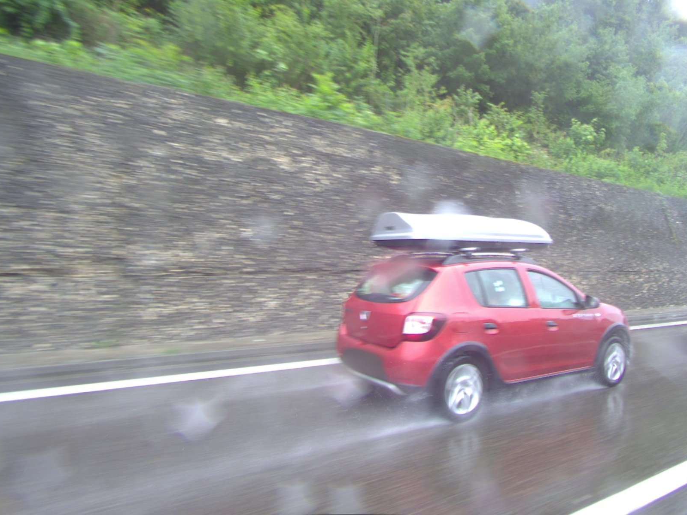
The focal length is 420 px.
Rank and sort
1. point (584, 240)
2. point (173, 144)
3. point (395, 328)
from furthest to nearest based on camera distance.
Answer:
point (584, 240), point (173, 144), point (395, 328)

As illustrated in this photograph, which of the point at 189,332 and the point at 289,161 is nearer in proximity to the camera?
the point at 189,332

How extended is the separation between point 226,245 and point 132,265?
57.3 inches

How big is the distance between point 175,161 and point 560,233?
407 inches

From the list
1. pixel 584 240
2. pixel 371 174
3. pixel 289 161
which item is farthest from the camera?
pixel 584 240

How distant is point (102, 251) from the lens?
631 centimetres

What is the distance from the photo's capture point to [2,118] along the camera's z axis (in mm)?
6103

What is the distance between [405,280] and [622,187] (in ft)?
47.5

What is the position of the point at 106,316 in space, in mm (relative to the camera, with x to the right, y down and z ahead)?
(-3364, 814, 6109)

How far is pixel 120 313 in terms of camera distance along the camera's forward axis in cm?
622

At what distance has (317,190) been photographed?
332 inches

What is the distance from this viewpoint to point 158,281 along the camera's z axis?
656 cm

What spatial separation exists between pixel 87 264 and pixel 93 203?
0.88 m

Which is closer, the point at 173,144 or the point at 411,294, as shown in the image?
the point at 411,294

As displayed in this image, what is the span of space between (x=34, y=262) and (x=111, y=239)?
3.21 ft

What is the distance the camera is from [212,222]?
7203 millimetres

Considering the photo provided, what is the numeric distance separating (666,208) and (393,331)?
1778 cm

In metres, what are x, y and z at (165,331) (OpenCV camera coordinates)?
(-2.68, 1.08, 6.47)

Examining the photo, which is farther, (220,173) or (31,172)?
(220,173)

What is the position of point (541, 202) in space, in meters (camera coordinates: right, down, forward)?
(5.67, -1.50, 11.97)

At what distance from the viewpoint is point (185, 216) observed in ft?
22.7

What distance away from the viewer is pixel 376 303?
3759 mm

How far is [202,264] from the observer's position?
22.9ft
